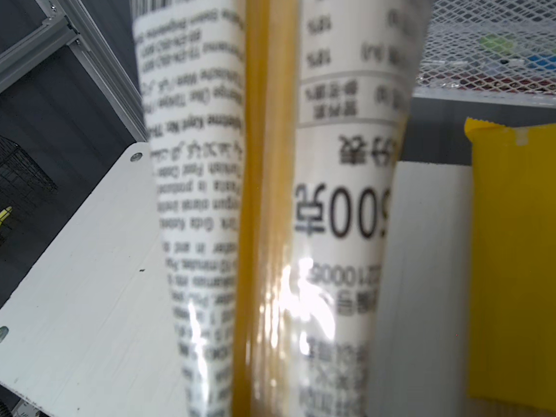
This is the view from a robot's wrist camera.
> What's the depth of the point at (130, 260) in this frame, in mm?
232
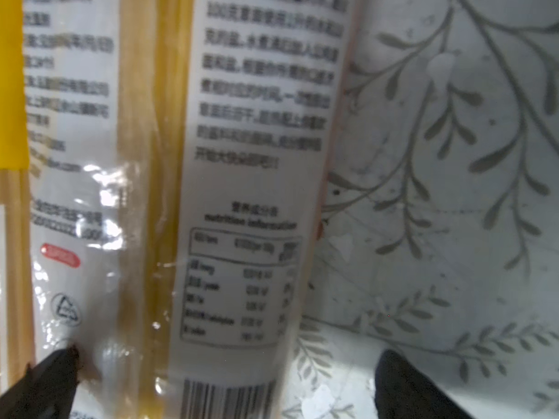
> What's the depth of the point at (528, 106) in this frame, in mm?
91
